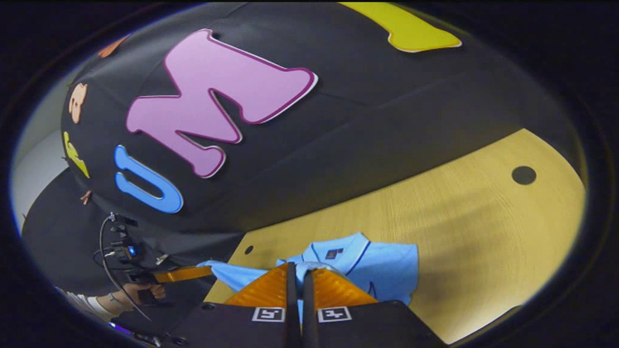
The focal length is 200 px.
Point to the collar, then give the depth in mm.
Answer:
(342,250), 390 mm

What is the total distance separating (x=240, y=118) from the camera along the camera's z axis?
0.338 metres

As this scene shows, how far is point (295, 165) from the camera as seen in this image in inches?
17.49

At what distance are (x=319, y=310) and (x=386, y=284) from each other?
0.269 m

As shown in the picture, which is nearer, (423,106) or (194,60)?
(194,60)

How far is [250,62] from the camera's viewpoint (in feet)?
0.831

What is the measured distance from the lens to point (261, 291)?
0.085 m

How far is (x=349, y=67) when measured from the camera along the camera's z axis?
0.263 m

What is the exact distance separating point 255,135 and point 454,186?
1.400 ft

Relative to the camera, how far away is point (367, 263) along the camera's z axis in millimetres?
316

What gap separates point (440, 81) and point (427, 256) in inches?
13.64

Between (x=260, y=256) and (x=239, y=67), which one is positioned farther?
(x=260, y=256)

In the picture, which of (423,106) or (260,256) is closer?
(423,106)

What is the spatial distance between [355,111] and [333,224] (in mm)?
348

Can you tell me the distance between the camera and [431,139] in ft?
1.136

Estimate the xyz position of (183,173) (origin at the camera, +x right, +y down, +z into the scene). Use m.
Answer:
(-0.340, -0.007, 0.440)

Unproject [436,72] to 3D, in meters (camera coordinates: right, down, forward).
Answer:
(0.225, -0.207, 0.238)

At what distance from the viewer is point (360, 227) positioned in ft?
1.428
